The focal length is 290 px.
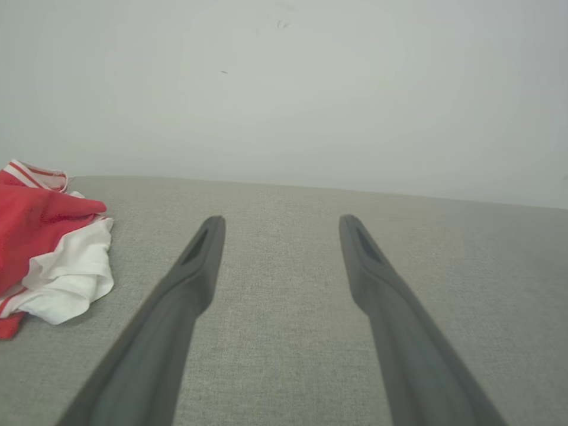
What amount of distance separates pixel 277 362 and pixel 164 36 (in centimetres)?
57.3

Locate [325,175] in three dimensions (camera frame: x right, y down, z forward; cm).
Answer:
(9.5, -8.6, 65.6)

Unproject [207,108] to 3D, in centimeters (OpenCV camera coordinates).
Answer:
(-15.4, -21.2, 58.4)

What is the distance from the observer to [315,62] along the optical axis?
21.46 inches

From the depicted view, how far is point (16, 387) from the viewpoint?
0.188 metres

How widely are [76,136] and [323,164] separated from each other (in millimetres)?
528

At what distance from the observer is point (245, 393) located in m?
0.198

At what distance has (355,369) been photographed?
0.709ft

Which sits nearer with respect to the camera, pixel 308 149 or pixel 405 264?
pixel 405 264

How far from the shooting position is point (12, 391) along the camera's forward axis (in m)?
0.186

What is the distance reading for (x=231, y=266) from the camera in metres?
0.294

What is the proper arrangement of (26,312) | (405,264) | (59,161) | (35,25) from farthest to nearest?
(59,161)
(35,25)
(405,264)
(26,312)

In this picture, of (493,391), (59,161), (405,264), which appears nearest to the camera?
(493,391)

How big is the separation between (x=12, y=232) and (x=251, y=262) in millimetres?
200

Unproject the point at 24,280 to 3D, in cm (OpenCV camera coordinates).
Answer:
(-20.8, 5.4, 23.1)

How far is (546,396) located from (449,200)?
13.64 inches

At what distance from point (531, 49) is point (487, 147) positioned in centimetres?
20.7

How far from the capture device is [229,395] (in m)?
0.196

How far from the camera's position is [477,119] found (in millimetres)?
603

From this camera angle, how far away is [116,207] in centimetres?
38.0

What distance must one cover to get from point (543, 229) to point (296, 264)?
1.338 ft

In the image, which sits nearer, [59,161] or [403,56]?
[403,56]

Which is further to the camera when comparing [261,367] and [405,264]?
[405,264]
